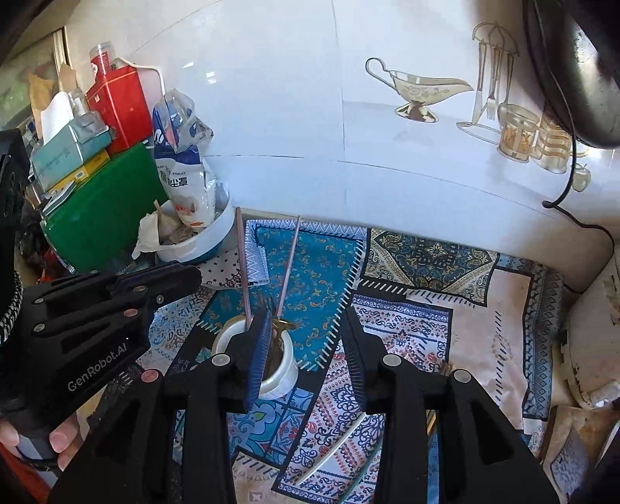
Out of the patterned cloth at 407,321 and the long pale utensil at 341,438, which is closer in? The long pale utensil.
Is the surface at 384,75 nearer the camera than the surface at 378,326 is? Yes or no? Yes.
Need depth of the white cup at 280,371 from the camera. Approx. 22.1 cm.
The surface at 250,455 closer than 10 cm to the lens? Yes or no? No.
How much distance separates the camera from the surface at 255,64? Approx. 25.6 cm.
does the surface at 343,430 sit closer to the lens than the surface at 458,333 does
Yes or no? Yes.
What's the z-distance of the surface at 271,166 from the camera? Approx. 38.9 cm.
